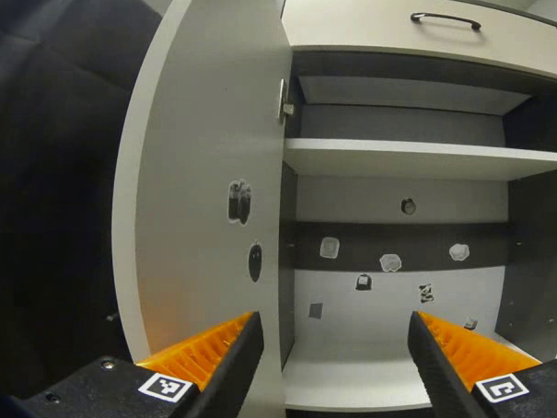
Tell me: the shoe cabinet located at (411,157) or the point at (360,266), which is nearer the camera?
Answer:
The shoe cabinet located at (411,157).
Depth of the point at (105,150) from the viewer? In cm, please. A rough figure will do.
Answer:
54 cm.
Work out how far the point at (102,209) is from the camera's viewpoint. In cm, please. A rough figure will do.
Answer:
55 cm.
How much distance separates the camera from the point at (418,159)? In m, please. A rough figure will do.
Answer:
0.34 m.
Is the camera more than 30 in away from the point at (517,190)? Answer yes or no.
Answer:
No.
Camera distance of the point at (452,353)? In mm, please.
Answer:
91 mm.
